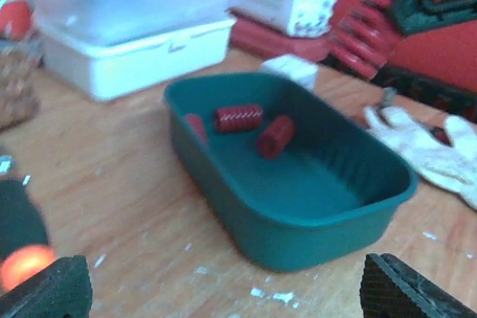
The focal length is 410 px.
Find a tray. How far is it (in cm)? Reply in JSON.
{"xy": [320, 230], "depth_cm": 28.0}
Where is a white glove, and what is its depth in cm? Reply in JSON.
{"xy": [435, 152], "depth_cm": 47.4}
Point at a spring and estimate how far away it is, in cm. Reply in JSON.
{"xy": [372, 31], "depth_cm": 17.9}
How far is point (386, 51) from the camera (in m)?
0.180
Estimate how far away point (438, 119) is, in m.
0.579
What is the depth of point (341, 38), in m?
0.184
